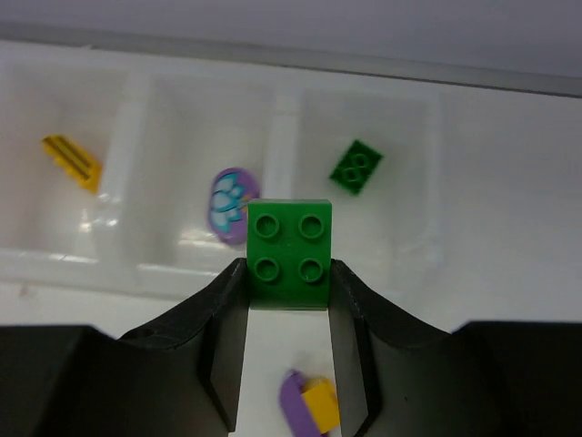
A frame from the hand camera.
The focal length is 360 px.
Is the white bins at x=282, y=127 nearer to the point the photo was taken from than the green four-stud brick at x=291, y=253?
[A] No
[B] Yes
A

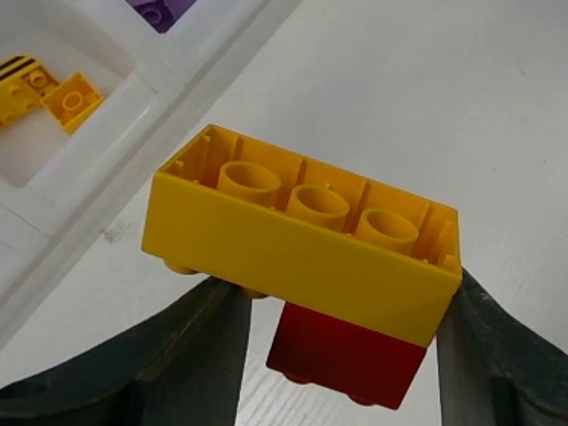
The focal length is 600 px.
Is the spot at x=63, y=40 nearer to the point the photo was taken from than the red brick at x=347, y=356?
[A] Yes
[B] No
B

